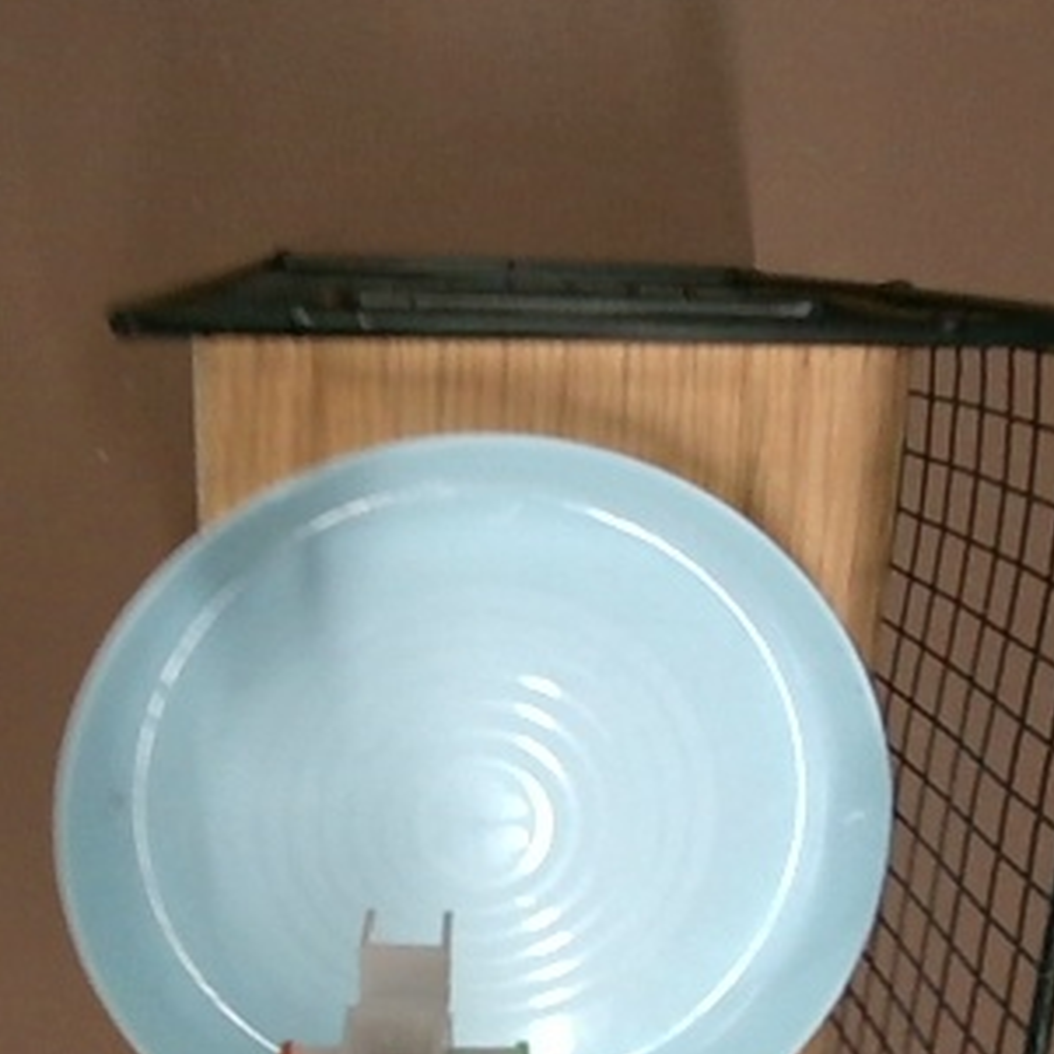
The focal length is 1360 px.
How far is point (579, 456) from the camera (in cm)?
27.4
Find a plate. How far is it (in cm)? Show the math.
Location: (498, 688)
Edges: (69, 728), (883, 845)
Size in pixels = √((883 - 69)² + (845 - 728)²) = 822 px
Real size ≈ 18.0 cm
Depth = focal length · real size / size in pixels = 1360 · 18.0 / 822 = 29.8 cm
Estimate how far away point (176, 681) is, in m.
0.296
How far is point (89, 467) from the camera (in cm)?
44.1
